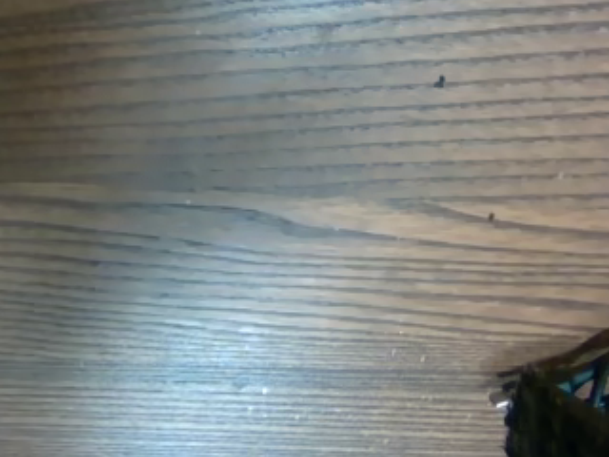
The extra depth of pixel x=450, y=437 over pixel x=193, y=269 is 5.5 cm.
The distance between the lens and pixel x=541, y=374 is 27.6 cm.
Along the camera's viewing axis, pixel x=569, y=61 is 22.1 cm out.
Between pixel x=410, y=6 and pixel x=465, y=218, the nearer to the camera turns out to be pixel x=410, y=6.
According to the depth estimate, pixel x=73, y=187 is 20.6 cm from the camera.
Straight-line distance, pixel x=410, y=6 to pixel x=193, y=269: 11.7 cm.
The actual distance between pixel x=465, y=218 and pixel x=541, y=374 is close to 8.4 cm.
